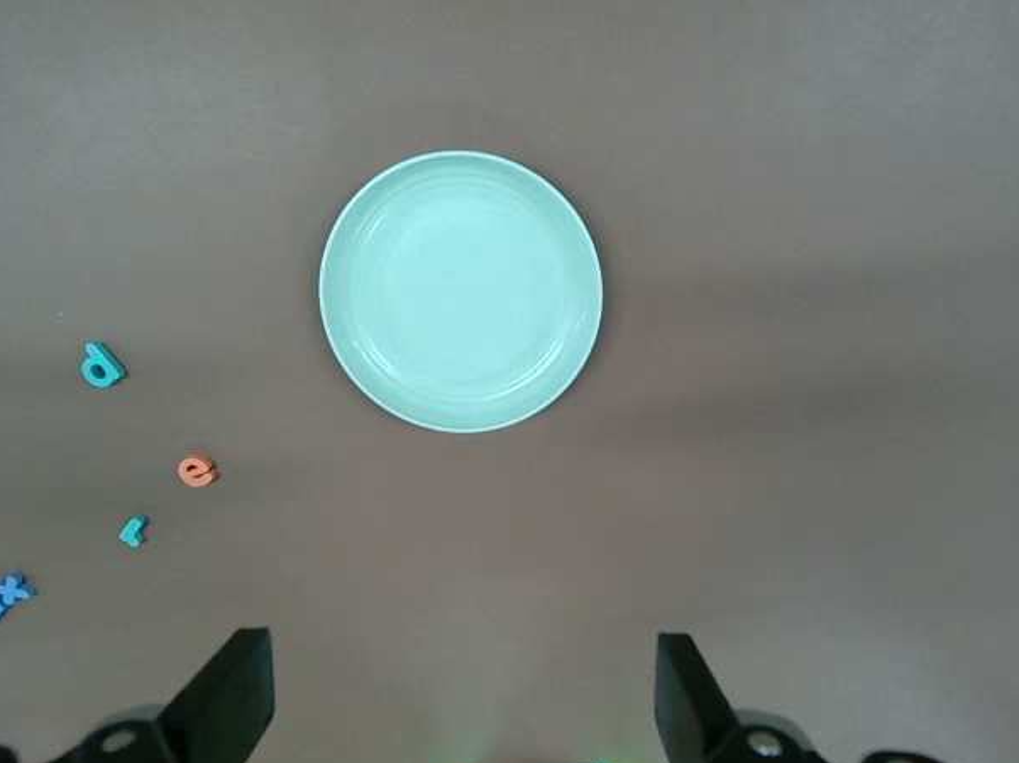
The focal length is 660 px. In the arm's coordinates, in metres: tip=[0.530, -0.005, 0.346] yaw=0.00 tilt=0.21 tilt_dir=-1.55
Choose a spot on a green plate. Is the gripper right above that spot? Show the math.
Green plate: pixel (459, 291)
Going straight down, the gripper lands at: (491, 341)
Offset right in the picture ≈ -0.023 m
Offset up in the picture ≈ 0.038 m
Picture right, in the arm's axes = (cos(yaw), sin(yaw)) = (cos(0.00), sin(0.00)) = (1.000, 0.000)
Picture up, in the arm's axes = (-sin(yaw), cos(yaw)) = (0.000, 1.000)
Move = offset right × picture right + offset up × picture up = -0.023 × (1.000, 0.000) + 0.038 × (0.000, 1.000) = (-0.023, 0.038) m
New position = tip + move = (0.530, -0.005) + (-0.023, 0.038) = (0.507, 0.033) m
Length of the move = √((-0.023)² + 0.038²) = 0.044 m
Lined up (within 0.02 m)? 0.044 ≥ 0.02, so no
